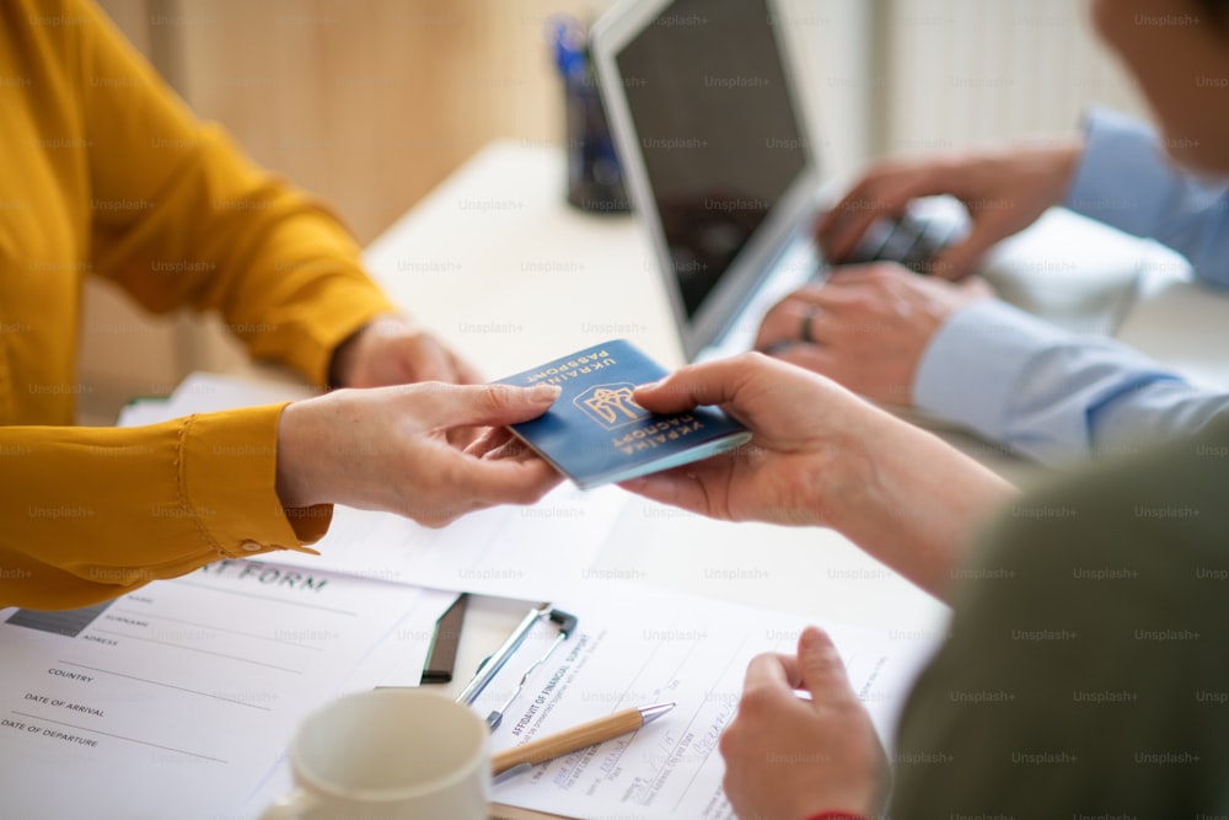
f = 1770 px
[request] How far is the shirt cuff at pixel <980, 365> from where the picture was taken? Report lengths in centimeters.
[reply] 116.4 centimeters
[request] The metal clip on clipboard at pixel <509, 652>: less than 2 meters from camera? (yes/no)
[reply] Yes
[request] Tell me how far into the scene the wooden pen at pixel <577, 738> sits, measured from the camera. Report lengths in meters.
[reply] 0.907 meters
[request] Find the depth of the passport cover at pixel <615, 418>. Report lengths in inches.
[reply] 38.1 inches
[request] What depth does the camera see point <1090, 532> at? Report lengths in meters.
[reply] 0.705 meters
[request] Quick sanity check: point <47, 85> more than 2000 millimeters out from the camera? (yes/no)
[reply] No
